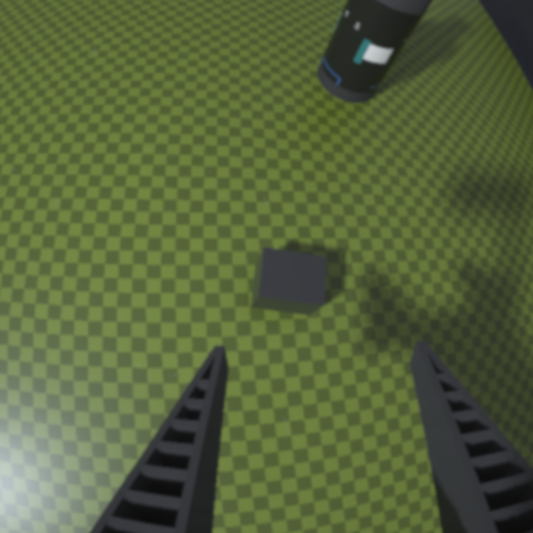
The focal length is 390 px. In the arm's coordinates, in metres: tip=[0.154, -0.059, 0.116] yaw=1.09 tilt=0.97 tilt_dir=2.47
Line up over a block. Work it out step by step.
Block: pixel (289, 281)
Where the gripper would land if it went straight down: (253, 374)
Gap right in the picture ≈ 0.016 m
Gap up in the picture ≈ 0.057 m
Picture right, in the arm's axes = (cos(yaw), sin(yaw)) = (cos(1.09), sin(1.09)) = (0.462, 0.887)
Picture up, in the arm's axes = (-sin(yaw), cos(yaw)) = (-0.887, 0.462)
Move = gap right * picture right + gap up * picture up = 0.016 * (0.462, 0.887) + 0.057 * (-0.887, 0.462) = (-0.043, 0.041) m
Target = tip + move = (0.154, -0.059) + (-0.043, 0.041) = (0.111, -0.018) m
Length of the move = sqrt((-0.043)^2 + 0.041^2) = 0.059 m
Lined up already (within 0.02 m)? 0.059 >= 0.02, so no
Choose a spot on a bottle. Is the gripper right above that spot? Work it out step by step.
Bottle: pixel (383, 9)
Where the gripper would land if it went straight down: (253, 374)
Gap right in the picture ≈ 0.073 m
Gap up in the picture ≈ 0.254 m
Picture right, in the arm's axes = (cos(yaw), sin(yaw)) = (cos(1.09), sin(1.09)) = (0.462, 0.887)
Picture up, in the arm's axes = (-sin(yaw), cos(yaw)) = (-0.887, 0.462)
Move = gap right * picture right + gap up * picture up = 0.073 * (0.462, 0.887) + 0.254 * (-0.887, 0.462) = (-0.192, 0.182) m
Target = tip + move = (0.154, -0.059) + (-0.192, 0.182) = (-0.038, 0.123) m
Length of the move = sqrt((-0.192)^2 + 0.182^2) = 0.265 m
Lined up (within 0.02 m)? 0.265 >= 0.02, so no
